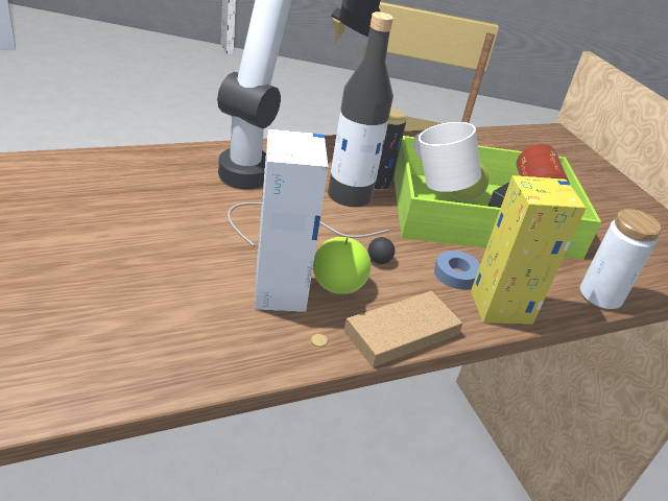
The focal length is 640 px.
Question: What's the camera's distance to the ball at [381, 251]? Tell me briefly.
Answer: Roughly 920 millimeters.

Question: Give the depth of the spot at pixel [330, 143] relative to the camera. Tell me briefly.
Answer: The spot at pixel [330, 143] sits about 1214 millimeters away.

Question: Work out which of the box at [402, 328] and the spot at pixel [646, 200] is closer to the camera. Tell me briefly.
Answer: The box at [402, 328], by the look of it.

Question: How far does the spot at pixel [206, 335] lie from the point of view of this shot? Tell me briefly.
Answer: The spot at pixel [206, 335] sits about 789 millimeters away.

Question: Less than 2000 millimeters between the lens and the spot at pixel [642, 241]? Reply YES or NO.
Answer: YES.

